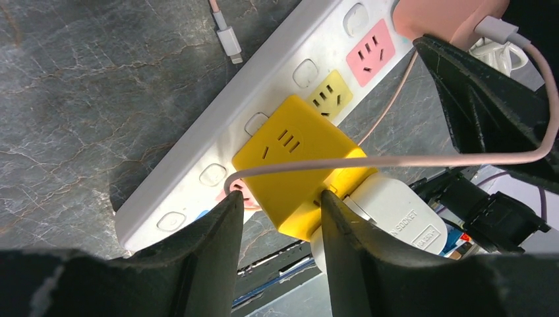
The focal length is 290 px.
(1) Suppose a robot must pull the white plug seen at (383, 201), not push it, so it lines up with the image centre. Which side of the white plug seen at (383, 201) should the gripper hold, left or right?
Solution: Left.
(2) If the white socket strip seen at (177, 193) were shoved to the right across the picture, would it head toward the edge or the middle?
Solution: The middle.
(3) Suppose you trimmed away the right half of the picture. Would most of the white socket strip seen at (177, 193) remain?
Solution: Yes.
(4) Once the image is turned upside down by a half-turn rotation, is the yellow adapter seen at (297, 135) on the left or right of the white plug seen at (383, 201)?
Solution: Right.
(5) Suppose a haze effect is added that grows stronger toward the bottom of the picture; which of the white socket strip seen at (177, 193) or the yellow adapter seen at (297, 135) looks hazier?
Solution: The white socket strip.
